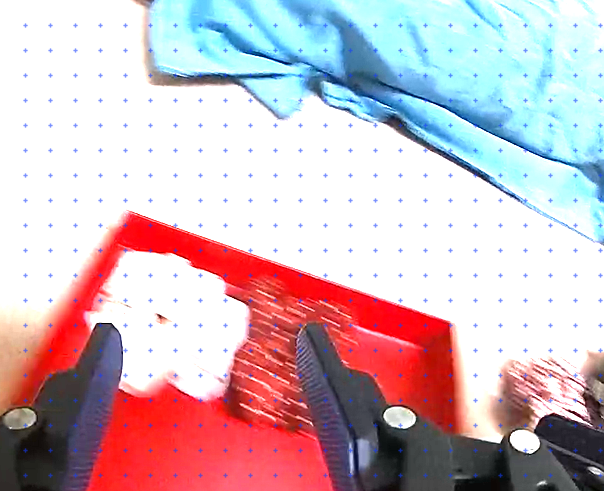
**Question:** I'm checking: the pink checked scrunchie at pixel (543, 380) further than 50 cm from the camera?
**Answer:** no

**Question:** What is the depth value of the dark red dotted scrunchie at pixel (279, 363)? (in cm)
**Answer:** 22.7 cm

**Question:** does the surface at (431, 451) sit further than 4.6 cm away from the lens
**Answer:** yes

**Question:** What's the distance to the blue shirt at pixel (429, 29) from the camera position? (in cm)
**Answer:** 46.0 cm

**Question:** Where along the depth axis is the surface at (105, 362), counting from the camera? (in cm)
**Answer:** 10.2 cm

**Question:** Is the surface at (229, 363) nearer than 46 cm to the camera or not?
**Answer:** yes

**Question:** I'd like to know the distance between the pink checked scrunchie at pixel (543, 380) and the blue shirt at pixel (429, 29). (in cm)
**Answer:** 39.4 cm

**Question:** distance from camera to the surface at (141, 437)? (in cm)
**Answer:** 19.8 cm

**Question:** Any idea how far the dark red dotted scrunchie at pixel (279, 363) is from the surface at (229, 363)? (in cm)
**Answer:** 2.7 cm

